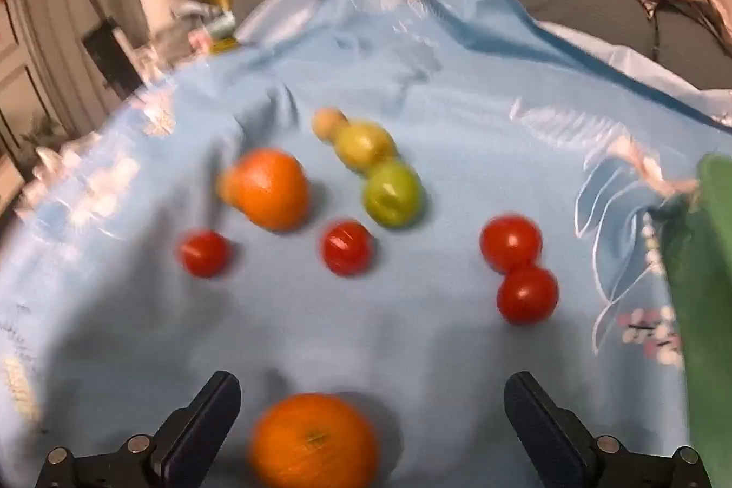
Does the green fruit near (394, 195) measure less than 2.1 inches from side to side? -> Yep.
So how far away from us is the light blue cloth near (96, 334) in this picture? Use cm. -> About 12.8 centimetres.
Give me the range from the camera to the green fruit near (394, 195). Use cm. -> About 16.4 centimetres.
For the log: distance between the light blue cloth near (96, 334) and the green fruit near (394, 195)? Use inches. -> About 6.9 inches.
